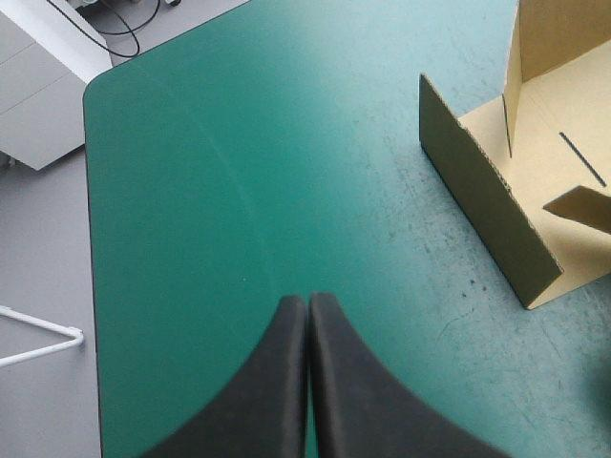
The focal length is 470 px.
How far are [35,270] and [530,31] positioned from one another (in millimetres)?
1828

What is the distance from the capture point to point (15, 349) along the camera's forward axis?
161.8cm

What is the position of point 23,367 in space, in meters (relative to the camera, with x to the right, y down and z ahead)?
(-0.907, 0.531, 1.556)

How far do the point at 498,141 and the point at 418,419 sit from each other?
1.324 feet

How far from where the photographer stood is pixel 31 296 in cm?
171.0

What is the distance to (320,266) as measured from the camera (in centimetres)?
43.5

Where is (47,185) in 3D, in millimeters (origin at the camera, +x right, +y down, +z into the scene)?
(-1016, -80, 1905)

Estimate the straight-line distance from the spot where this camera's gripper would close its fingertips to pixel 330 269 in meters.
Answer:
0.313

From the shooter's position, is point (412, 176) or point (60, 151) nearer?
point (412, 176)

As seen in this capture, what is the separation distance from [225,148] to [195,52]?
16.0 centimetres

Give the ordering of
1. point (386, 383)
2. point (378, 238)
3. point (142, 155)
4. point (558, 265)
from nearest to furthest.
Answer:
1. point (386, 383)
2. point (558, 265)
3. point (378, 238)
4. point (142, 155)

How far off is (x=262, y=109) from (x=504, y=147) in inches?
10.05

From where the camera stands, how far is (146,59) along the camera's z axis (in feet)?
2.051

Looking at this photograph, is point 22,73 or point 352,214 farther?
point 22,73

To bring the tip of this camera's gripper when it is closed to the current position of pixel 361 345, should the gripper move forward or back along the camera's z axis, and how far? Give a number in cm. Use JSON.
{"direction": "back", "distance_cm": 2.9}

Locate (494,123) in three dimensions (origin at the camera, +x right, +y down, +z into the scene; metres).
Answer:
(0.176, -0.075, 0.434)

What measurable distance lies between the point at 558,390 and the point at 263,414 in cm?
34.8

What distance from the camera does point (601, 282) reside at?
1.177 feet

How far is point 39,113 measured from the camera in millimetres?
1708

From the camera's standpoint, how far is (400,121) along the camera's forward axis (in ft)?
1.533

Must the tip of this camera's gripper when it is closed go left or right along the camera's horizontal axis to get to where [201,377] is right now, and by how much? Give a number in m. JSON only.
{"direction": "left", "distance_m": 0.092}

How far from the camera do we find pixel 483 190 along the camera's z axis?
351 mm

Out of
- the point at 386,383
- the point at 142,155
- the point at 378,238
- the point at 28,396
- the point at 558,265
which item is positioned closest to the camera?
the point at 386,383

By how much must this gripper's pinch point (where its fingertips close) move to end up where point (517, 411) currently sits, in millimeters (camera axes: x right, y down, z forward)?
(155, 118, 225)

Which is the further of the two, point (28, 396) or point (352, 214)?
point (28, 396)

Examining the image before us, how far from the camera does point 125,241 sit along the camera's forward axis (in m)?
0.517

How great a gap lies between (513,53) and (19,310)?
1.838 meters
